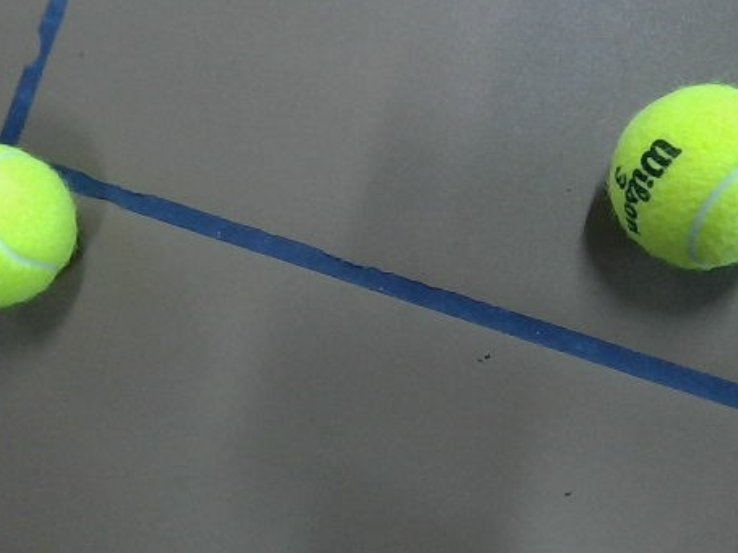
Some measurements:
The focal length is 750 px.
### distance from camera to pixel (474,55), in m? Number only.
0.326

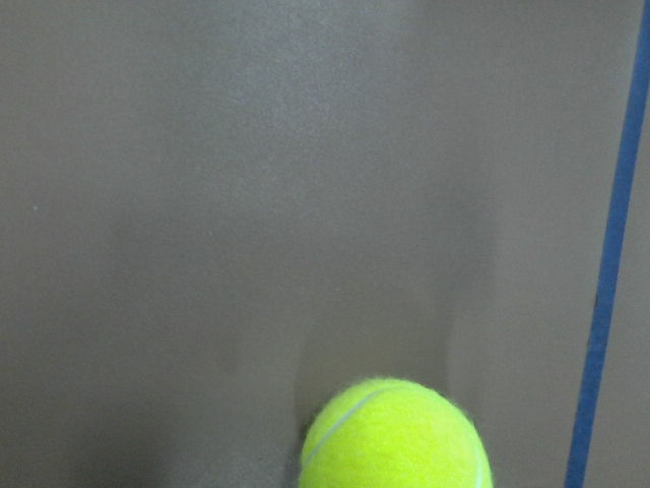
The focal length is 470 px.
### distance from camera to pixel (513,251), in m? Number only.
0.216

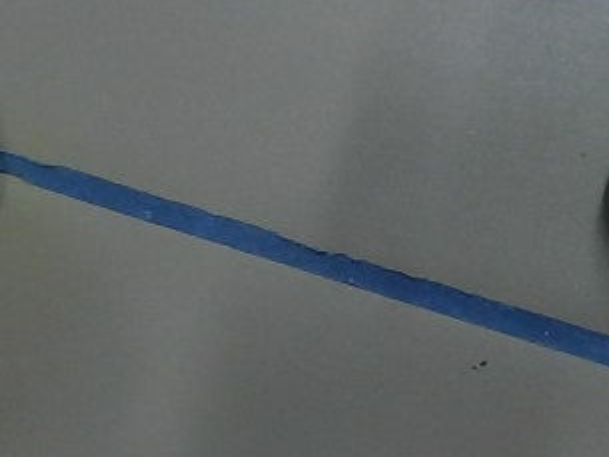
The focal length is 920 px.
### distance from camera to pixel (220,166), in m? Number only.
0.338

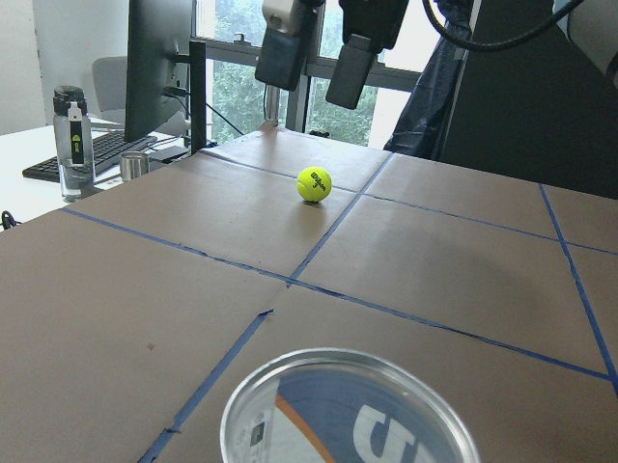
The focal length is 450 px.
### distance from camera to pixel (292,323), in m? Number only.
0.523

